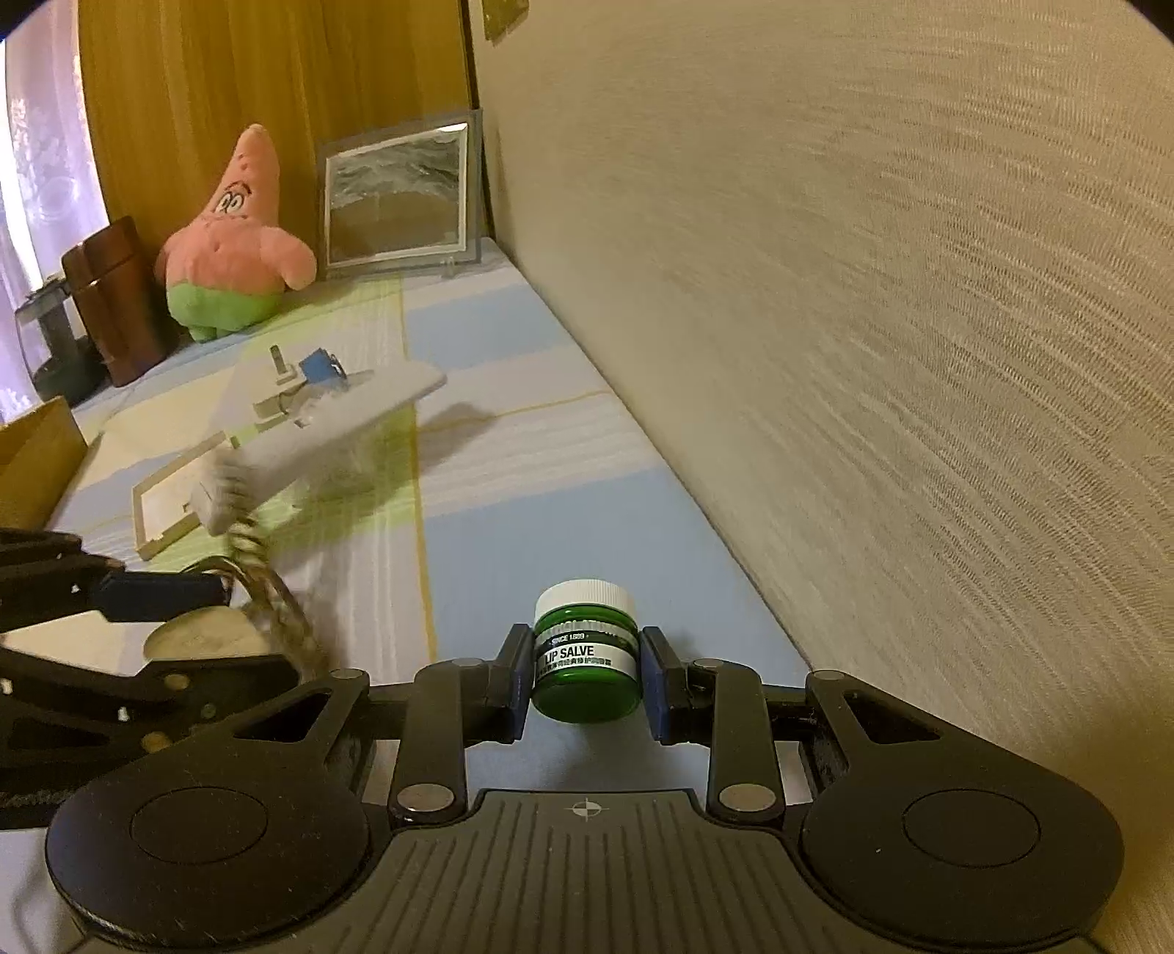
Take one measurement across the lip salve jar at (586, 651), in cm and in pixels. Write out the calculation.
Actual size ≈ 3.6 cm
Edge pixels: (586, 579), (586, 722)
Size in pixels = 722 - 579 = 143 px
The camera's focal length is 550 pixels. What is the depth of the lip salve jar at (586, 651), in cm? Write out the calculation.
Distance from the camera = focal length * actual size / size in pixels = 550 * 3.6 / 143 = 13.8 cm
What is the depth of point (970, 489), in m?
0.093
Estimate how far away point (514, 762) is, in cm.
15.6
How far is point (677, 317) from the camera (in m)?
0.214
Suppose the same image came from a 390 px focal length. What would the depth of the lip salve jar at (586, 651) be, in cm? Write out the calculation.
Distance from the camera = focal length * actual size / size in pixels = 390 * 3.6 / 143 = 9.8 cm
